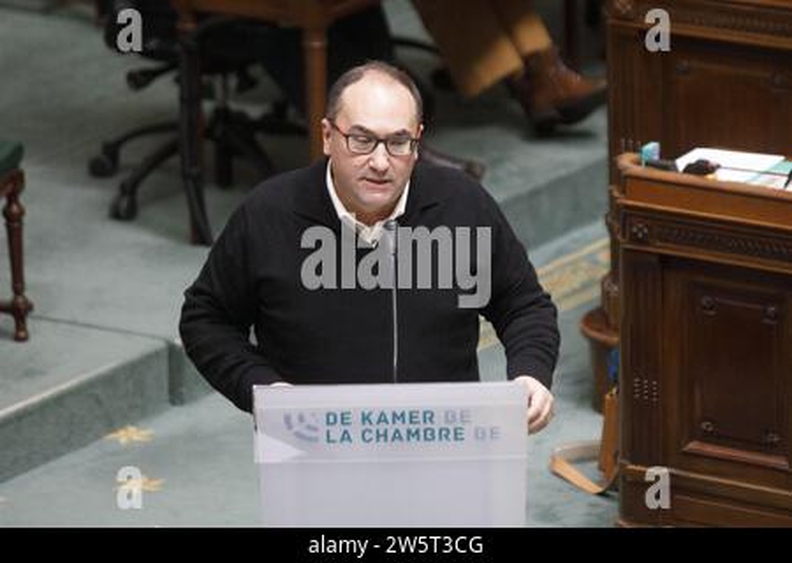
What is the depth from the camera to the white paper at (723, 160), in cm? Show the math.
Edge pixels: (676, 158), (784, 160)
Actual size across the view ≈ 26.4 cm
Apparent size = √((784 − 676)² + (160 − 158)²) = 108 px
Focal length ≈ 4780 px
Depth = focal length × actual size / apparent size = 4780 × 26.4 / 108 = 1168.4 cm
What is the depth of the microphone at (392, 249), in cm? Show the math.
Edge pixels: (392, 219), (393, 380)
Actual size across the view ≈ 29.2 cm
Apparent size = √((393 − 392)² + (380 − 219)²) = 161 px
Depth = focal length × actual size / apparent size = 4780 × 29.2 / 161 = 866.9 cm
